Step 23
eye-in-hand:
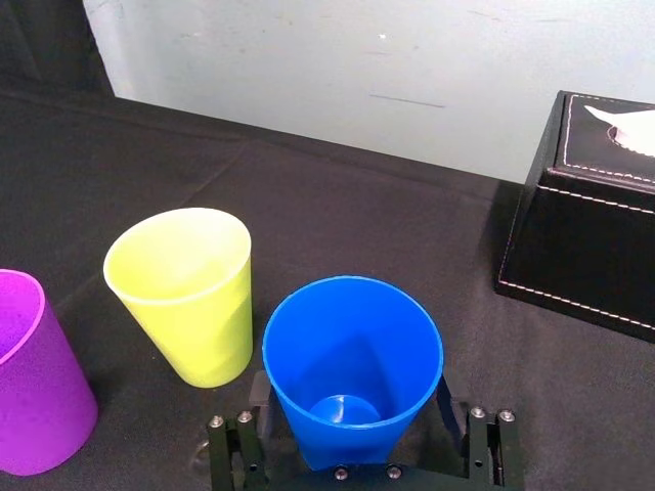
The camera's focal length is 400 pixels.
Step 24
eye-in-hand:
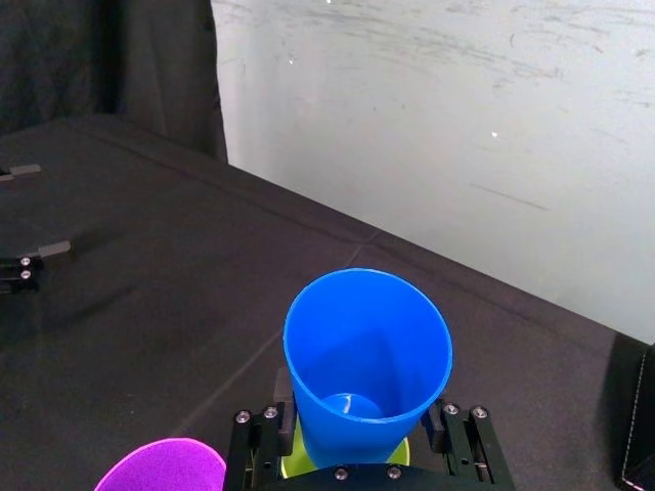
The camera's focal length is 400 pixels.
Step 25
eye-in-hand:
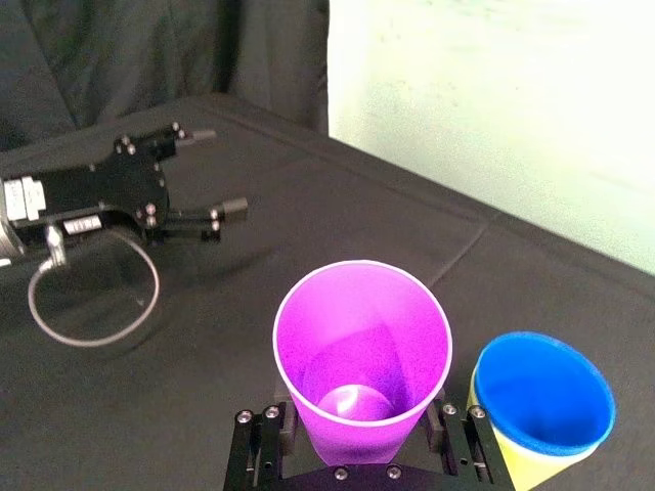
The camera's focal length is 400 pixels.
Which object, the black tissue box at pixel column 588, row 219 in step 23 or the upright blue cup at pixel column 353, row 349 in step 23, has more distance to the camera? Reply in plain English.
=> The farther one is the black tissue box.
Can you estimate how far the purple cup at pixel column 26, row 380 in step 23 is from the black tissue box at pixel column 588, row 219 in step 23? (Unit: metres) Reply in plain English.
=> My estimate is 0.266 m.
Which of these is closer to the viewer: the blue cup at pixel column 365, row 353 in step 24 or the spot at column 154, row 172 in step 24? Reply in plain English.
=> The blue cup at pixel column 365, row 353 in step 24 sits closer.
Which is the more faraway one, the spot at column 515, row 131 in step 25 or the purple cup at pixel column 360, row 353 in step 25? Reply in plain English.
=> The more distant is the spot at column 515, row 131 in step 25.
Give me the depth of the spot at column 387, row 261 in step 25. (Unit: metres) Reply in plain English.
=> 0.407 m.
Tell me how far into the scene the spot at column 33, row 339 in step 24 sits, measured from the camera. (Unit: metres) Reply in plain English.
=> Somewhere near 0.336 m.
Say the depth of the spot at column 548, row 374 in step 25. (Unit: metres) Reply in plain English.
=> Looks like 0.227 m.
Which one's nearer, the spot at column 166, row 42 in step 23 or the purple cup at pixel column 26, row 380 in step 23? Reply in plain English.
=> The purple cup at pixel column 26, row 380 in step 23, it seems.
